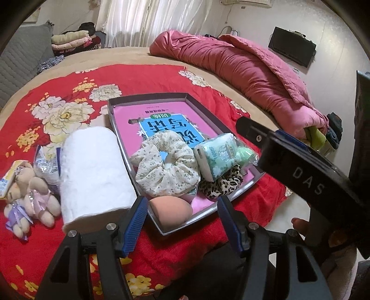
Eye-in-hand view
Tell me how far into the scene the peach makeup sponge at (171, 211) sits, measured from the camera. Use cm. 14.3 cm
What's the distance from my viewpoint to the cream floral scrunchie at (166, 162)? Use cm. 19.5 cm
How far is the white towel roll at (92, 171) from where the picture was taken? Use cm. 11.7 cm
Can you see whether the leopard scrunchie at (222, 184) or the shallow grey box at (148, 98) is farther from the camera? the shallow grey box
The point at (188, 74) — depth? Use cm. 61.1 cm
